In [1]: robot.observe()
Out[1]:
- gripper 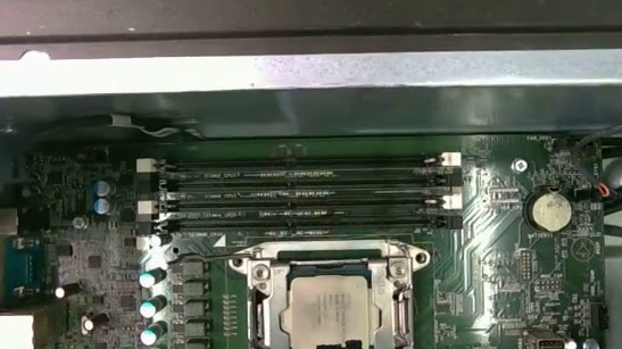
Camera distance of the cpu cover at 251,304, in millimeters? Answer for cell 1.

Around 226 millimetres.

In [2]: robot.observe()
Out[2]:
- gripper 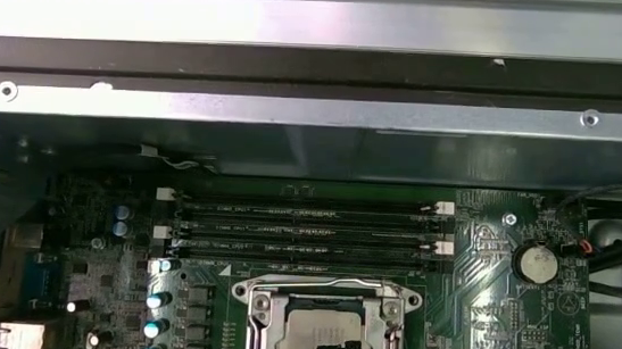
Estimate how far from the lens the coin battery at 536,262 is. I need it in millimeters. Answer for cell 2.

Around 241 millimetres.

